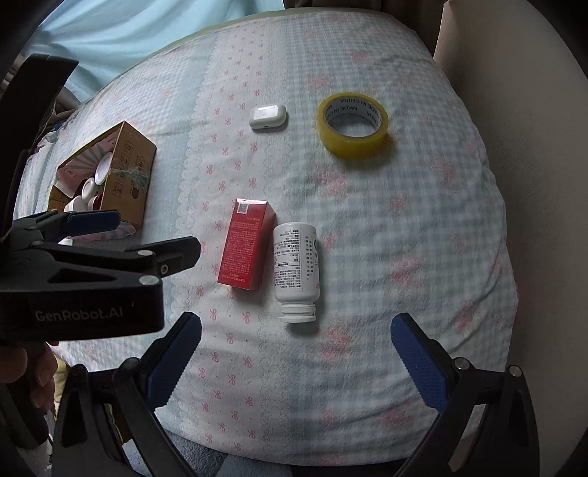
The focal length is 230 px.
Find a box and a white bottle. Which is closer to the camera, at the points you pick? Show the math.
Box: at (254, 217), depth ≈ 25.1 cm
White bottle: at (297, 285), depth ≈ 22.2 cm
Comparison: 22.2 < 25.1
Closer to the camera: white bottle
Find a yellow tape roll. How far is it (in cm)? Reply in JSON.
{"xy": [344, 146], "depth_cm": 25.2}
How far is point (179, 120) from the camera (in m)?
0.334
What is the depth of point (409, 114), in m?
0.266
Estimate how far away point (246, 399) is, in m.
0.247
